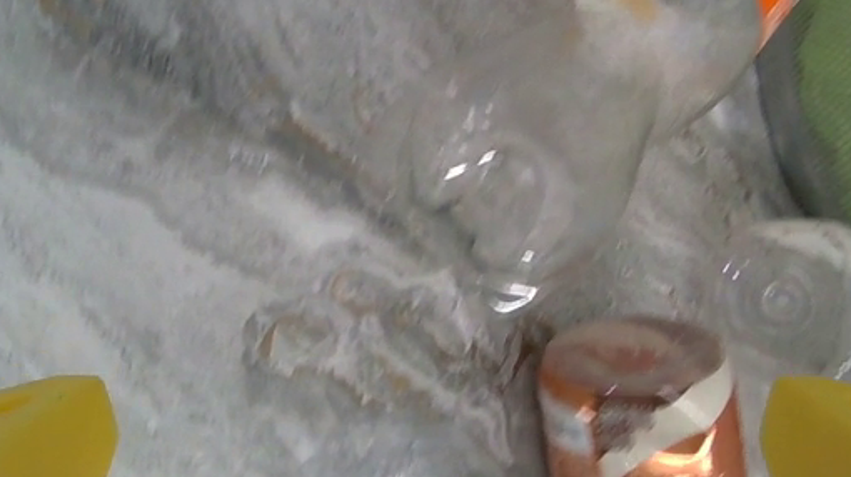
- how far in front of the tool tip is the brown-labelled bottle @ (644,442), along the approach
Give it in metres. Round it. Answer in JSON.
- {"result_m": 0.06}
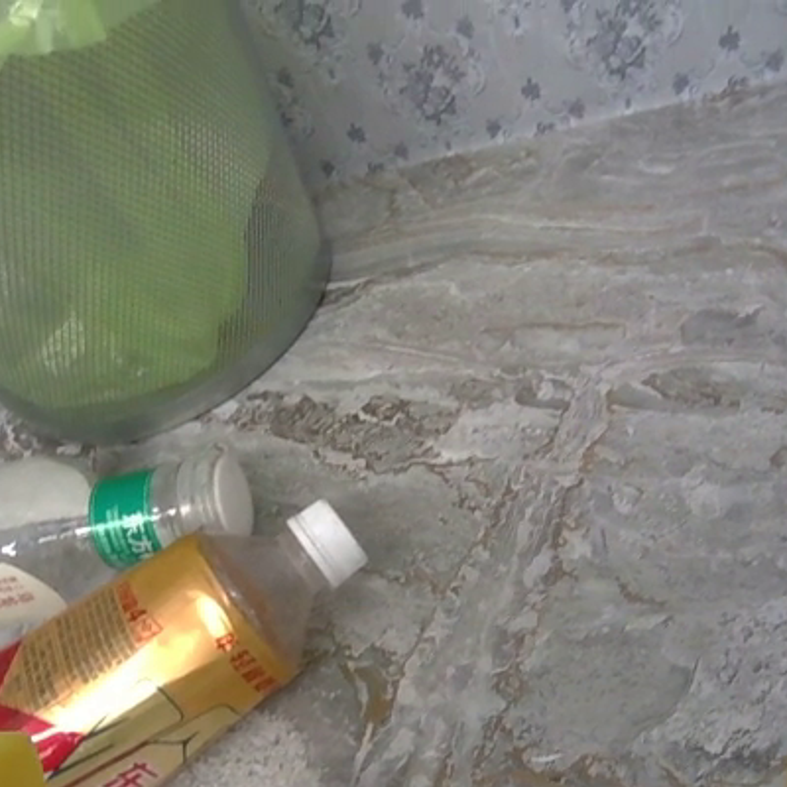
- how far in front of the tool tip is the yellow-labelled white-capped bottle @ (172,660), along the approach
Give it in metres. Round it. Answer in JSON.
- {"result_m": 0.13}
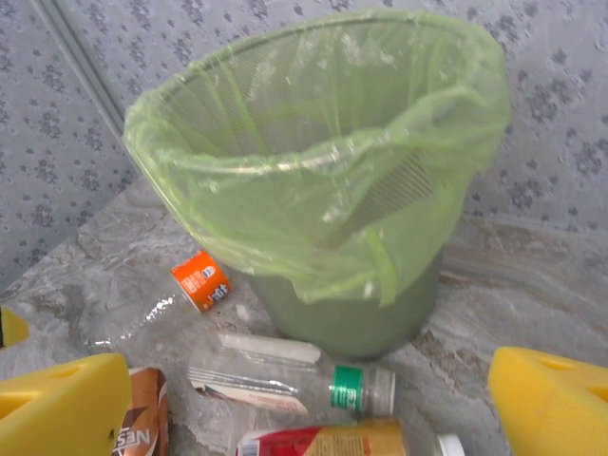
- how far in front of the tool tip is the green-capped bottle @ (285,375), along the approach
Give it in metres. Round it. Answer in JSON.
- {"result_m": 0.19}
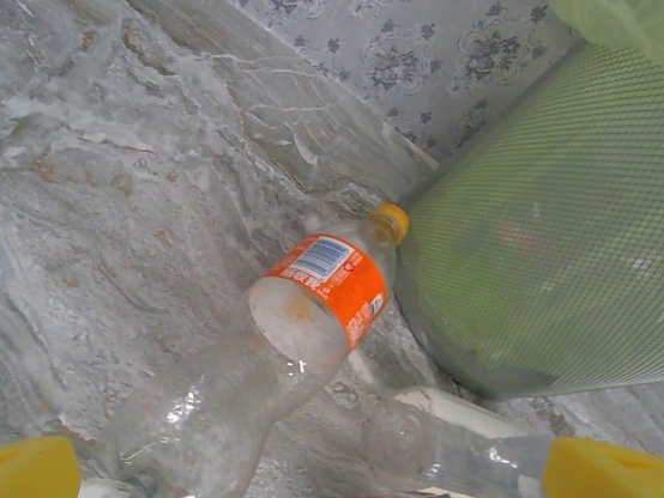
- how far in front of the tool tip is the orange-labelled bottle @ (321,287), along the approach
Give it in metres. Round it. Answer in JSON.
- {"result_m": 0.16}
